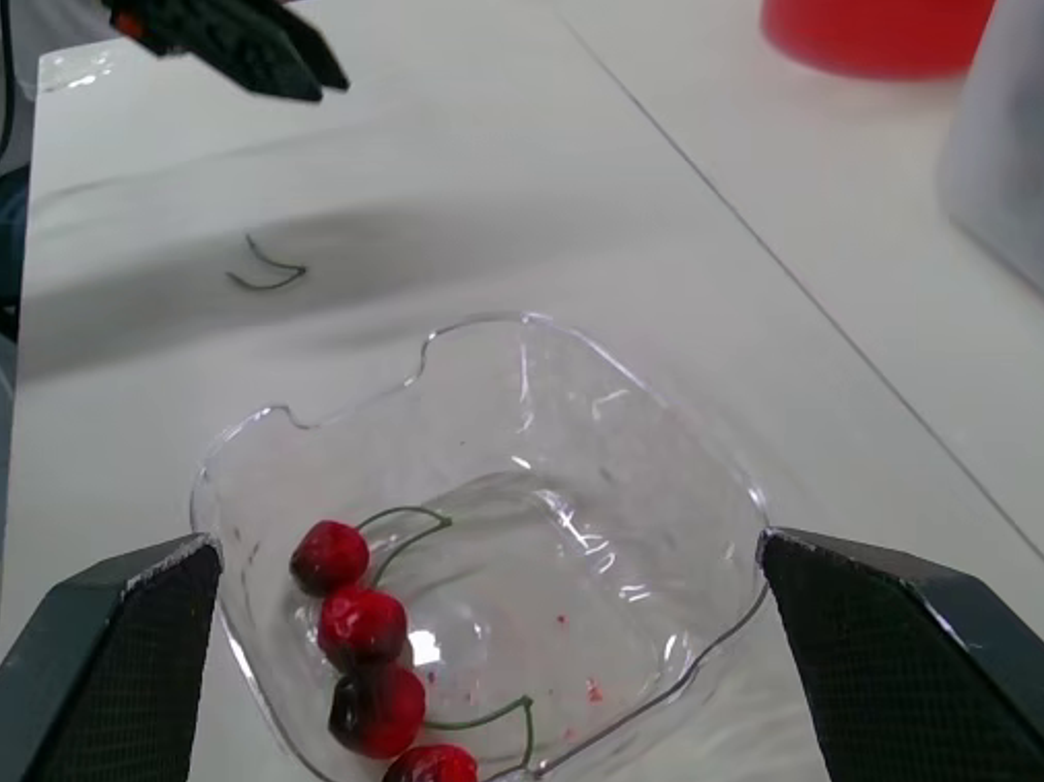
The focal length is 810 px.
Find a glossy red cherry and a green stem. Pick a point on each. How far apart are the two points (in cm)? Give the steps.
Glossy red cherry: pixel (364, 620), depth ≈ 28.1 cm
Green stem: pixel (525, 702), depth ≈ 26.8 cm
Difference in the image plane ≈ 6.0 cm
Depth difference = 28.1 - 26.8 = 1.3 cm
Distance = √(difference in the image plane² + depth difference²) = √(6.0² + 1.3²) = 6.1 cm
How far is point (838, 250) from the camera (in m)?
0.41
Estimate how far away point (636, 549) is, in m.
0.31
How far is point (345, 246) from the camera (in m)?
0.46
